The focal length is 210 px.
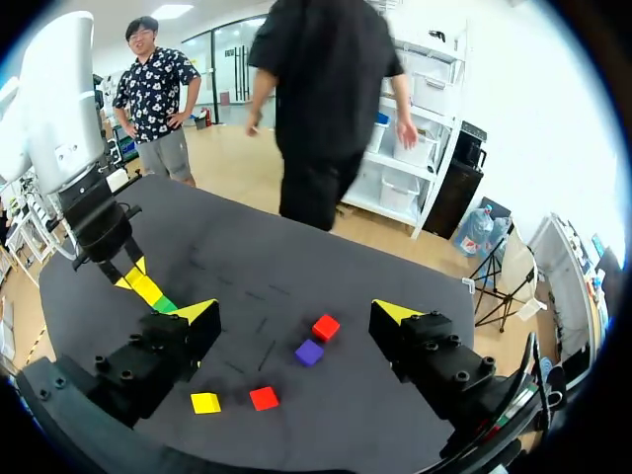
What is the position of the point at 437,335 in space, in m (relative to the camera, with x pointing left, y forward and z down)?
(-0.053, 0.062, 0.042)

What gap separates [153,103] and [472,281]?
150.9 centimetres

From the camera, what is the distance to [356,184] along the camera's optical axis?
172.4cm

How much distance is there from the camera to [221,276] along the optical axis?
38.0 centimetres

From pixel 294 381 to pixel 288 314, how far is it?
0.384 ft

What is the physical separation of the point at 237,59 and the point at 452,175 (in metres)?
3.544

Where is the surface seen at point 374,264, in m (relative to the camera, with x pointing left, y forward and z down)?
(-0.151, 0.420, 0.071)

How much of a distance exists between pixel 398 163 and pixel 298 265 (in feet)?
3.845

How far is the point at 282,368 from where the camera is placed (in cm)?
26.2

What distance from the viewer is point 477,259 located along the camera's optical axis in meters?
1.318

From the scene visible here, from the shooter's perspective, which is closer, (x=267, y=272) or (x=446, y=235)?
(x=267, y=272)

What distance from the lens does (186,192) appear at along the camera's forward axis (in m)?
0.590

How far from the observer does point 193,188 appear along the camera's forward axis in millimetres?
606

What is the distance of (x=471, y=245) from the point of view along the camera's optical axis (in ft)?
4.166

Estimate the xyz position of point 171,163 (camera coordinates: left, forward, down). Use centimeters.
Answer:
(82.6, 107.5, -42.0)

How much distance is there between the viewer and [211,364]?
25.2cm

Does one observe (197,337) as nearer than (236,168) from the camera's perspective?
Yes

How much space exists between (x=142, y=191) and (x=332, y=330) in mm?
768

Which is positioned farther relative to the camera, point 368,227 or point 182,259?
point 368,227

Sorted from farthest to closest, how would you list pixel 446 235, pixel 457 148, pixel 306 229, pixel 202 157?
pixel 202 157, pixel 446 235, pixel 457 148, pixel 306 229

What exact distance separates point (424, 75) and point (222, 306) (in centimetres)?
140.6

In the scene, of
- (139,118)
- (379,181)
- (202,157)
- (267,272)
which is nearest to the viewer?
(267,272)

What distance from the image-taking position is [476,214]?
1.208 m
